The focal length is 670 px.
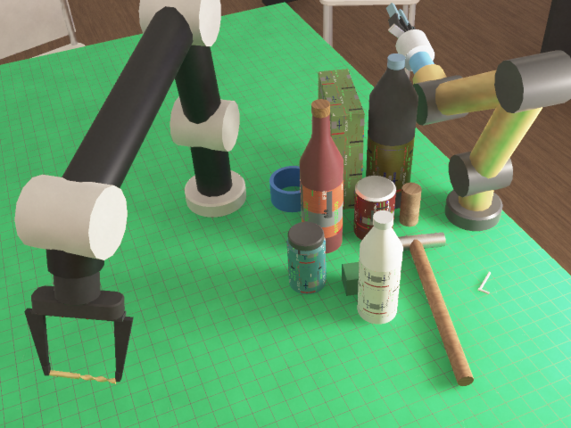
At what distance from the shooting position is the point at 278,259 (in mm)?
1240

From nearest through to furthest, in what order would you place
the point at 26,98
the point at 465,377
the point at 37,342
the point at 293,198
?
the point at 37,342, the point at 465,377, the point at 293,198, the point at 26,98

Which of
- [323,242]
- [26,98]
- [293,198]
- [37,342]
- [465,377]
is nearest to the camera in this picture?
[37,342]

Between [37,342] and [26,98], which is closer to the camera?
[37,342]

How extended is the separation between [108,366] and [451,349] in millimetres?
546

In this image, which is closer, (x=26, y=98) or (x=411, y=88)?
(x=411, y=88)

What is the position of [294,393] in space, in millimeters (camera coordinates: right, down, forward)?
(14, 274, 1020)

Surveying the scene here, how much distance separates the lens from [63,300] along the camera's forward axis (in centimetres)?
86.8

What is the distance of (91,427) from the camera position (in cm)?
99.0

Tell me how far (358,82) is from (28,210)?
108.2 cm

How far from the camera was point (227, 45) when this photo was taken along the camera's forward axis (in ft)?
6.249

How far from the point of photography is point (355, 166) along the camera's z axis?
127.1 centimetres

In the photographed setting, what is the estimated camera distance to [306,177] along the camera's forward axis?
1.143 metres

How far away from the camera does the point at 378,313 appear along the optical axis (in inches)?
43.22

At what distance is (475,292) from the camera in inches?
45.60

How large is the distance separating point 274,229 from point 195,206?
16.5 cm

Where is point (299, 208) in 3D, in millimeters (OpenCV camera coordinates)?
(28, -12, 1335)

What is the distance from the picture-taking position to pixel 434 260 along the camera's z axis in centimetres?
122.1

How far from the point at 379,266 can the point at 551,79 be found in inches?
14.56

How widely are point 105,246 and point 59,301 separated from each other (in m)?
0.113

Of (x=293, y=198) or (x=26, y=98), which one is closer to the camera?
(x=293, y=198)

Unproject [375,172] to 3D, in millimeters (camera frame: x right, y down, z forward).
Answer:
(172, -80, 1286)

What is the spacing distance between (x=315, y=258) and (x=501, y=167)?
373 millimetres
